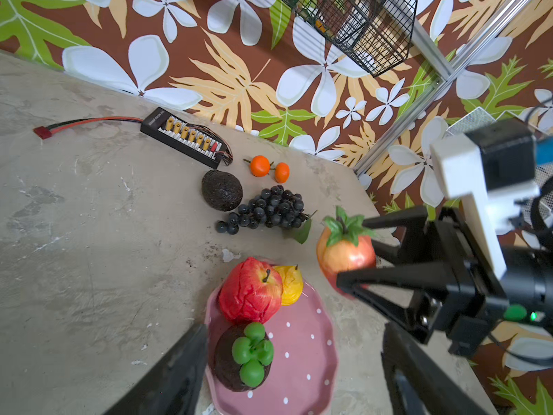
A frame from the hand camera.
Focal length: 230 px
**Question:** To bring the orange-red leafy apple at pixel 345,251 to the red apple at pixel 250,291, is the motion to the right or to the left in the image?
**Answer:** left

**Question:** what move in the camera's directions, left/right, up/down and forward/back, gets the pink dotted fruit bowl at pixel 299,344 to where the yellow lemon at pixel 290,284 is? Give it in millimetres. Use signs: + is right and up and forward.
**Answer:** [-12, 80, -6]

**Question:** Quick one: the avocado wider than 120 mm? Yes or no?
**Answer:** No

**Question:** To get to the avocado, what vertical direction in the photo does the pink dotted fruit bowl at pixel 299,344 need to move in?
**Answer:** up

**Question:** Compared with the yellow lemon, is the orange-red leafy apple at pixel 345,251 farther from the camera or closer to it?
**Answer:** closer

**Question:** With the avocado as the reference, is the orange-red leafy apple at pixel 345,251 to its left or right in the image?
**Answer:** right

**Question:** With respect to the camera, is the avocado moved farther or closer when it's brought to the orange-red leafy apple at pixel 345,251?
**Answer:** closer

